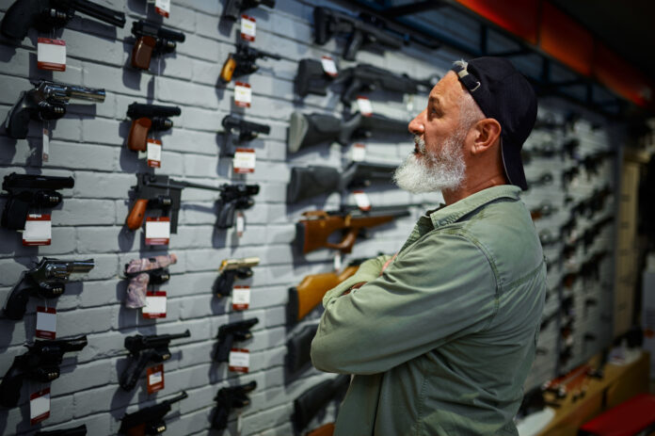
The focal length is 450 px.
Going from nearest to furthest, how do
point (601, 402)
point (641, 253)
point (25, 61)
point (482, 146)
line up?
point (482, 146), point (25, 61), point (601, 402), point (641, 253)

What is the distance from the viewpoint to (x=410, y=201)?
3.42 m

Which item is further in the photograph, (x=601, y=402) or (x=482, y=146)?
(x=601, y=402)

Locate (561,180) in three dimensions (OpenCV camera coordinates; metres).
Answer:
(2.76, -0.44, 5.34)

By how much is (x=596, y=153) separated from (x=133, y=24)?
5.98 metres

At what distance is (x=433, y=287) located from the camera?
1.15 metres

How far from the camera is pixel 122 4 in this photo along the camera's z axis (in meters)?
1.92

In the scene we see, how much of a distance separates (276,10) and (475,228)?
1.83 m

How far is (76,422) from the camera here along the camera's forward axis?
6.03 ft

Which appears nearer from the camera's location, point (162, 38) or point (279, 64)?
point (162, 38)

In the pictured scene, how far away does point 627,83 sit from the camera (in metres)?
5.34

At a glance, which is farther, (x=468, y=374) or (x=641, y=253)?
(x=641, y=253)

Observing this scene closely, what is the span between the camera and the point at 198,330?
2.22 metres

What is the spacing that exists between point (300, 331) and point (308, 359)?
0.59 ft

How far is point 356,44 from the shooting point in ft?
9.07

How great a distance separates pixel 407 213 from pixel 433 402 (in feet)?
6.70

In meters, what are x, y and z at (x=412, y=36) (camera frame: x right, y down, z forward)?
(0.59, -1.26, 3.13)

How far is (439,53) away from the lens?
3541mm

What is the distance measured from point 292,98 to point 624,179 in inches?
247

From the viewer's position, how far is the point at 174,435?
2.15 m

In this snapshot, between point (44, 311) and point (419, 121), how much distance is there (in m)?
1.55

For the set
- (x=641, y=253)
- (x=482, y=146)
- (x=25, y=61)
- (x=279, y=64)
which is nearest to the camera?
(x=482, y=146)

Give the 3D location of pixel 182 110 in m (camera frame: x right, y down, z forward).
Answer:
(-0.68, -0.50, 2.12)
